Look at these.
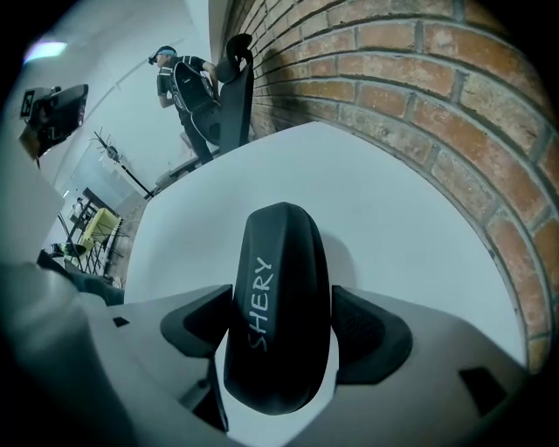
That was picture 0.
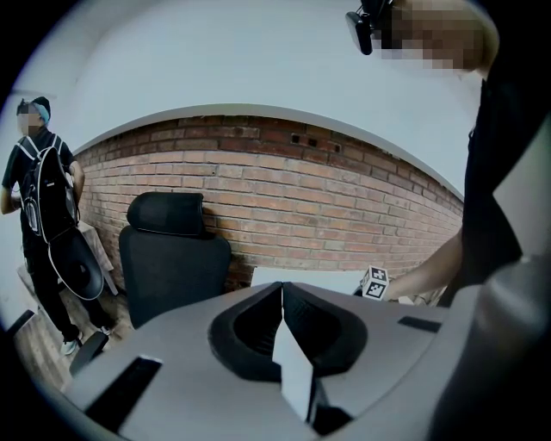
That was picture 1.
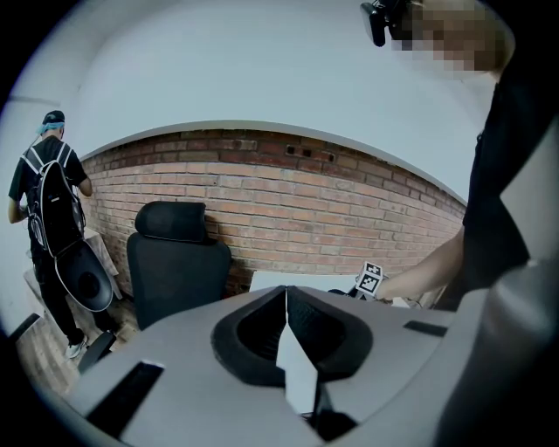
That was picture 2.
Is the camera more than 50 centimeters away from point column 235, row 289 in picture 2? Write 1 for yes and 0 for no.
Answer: 1
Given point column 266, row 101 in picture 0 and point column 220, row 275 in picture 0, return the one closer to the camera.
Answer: point column 220, row 275 in picture 0
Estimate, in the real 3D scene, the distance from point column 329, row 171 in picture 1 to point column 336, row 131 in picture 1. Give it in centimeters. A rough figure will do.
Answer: 18 centimeters
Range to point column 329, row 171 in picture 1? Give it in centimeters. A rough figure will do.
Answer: 55 centimeters
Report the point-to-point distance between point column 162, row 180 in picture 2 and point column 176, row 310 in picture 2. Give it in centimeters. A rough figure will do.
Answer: 65 centimeters
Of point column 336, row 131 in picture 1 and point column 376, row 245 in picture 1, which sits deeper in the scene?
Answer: point column 376, row 245 in picture 1
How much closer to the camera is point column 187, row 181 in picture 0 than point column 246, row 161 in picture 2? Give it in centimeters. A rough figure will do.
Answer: 26 centimeters
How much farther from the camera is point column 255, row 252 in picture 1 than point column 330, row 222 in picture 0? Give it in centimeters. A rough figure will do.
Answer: 48 centimeters
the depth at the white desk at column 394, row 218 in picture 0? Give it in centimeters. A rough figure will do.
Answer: 14 centimeters
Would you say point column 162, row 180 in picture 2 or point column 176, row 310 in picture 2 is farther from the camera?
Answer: point column 162, row 180 in picture 2
